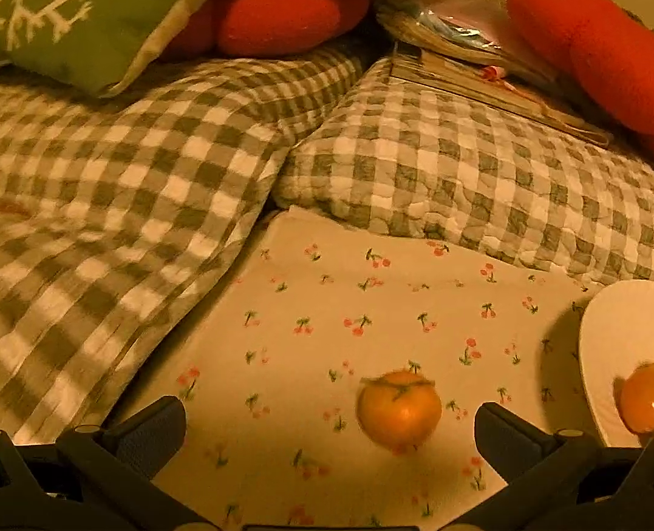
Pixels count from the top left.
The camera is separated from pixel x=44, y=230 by two hundred twelve millimetres.
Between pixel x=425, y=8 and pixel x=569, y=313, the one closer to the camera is pixel x=569, y=313.
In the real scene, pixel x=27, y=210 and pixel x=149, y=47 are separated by one hundred thirty-seven millimetres, point to point.
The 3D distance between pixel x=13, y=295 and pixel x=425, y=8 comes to four hundred seventy-two millimetres.
